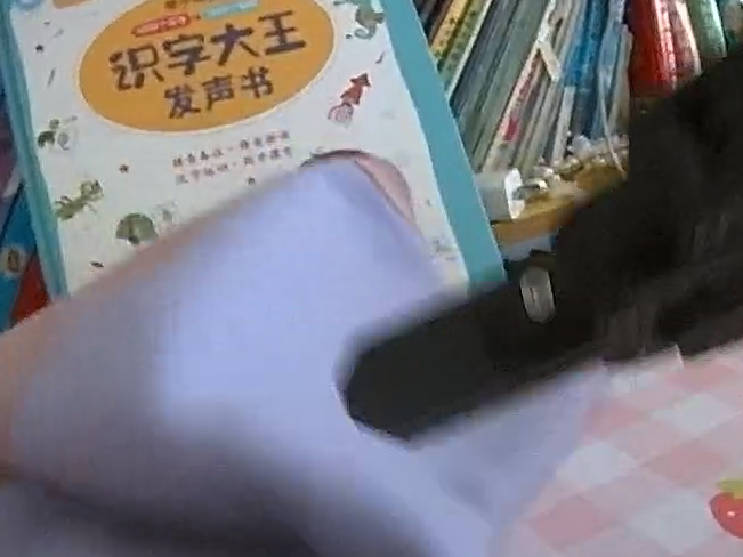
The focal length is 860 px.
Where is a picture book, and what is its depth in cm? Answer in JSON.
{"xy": [183, 63], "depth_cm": 45.9}
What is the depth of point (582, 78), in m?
0.576
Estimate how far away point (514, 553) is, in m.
0.256
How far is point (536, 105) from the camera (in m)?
0.571
